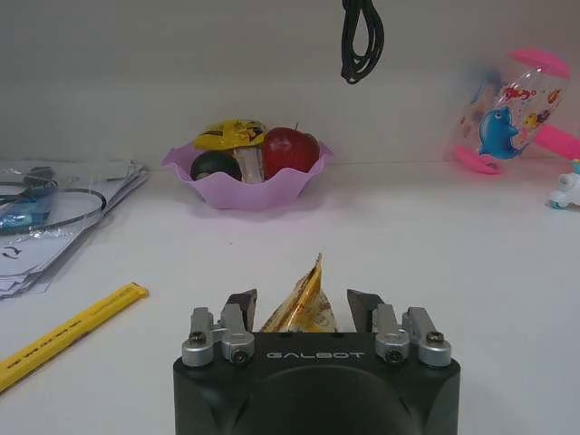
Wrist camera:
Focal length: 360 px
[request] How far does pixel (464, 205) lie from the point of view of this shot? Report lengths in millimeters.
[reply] That's 446 millimeters.
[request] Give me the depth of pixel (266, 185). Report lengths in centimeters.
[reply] 39.3 centimeters.
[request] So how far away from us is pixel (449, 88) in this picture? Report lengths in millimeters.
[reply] Depth: 550 millimeters.
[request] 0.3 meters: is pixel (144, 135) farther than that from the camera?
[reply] yes
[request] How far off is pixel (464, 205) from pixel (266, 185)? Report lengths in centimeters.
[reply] ~25.3 centimeters
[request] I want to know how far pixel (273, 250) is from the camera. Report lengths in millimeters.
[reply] It's roughly 359 millimeters from the lens.
